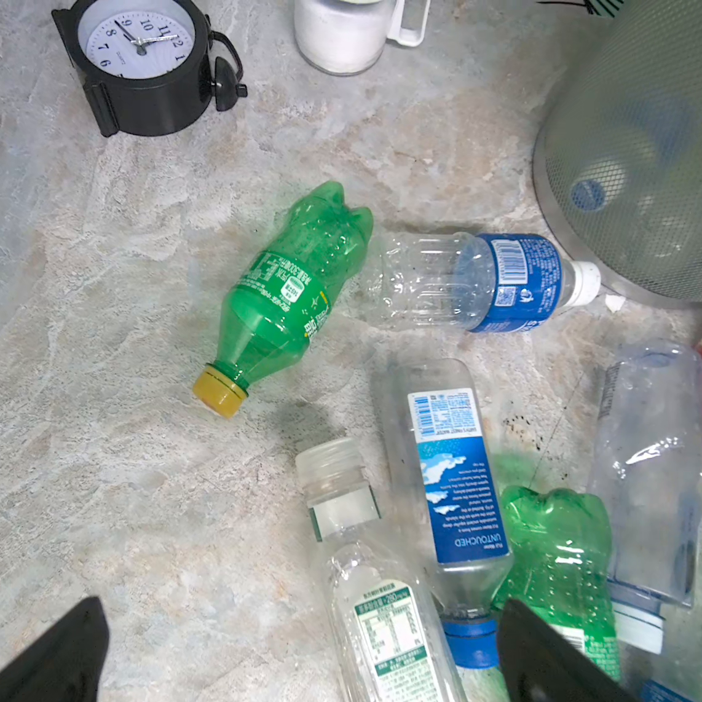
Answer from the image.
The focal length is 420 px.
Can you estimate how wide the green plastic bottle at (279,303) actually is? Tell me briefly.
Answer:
Approximately 5.6 centimeters.
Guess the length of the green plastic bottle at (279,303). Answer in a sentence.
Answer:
I'd say 14.9 centimeters.
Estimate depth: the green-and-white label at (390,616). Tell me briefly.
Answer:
About 20.8 centimeters from the camera.
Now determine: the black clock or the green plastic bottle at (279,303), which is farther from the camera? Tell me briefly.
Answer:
The black clock.
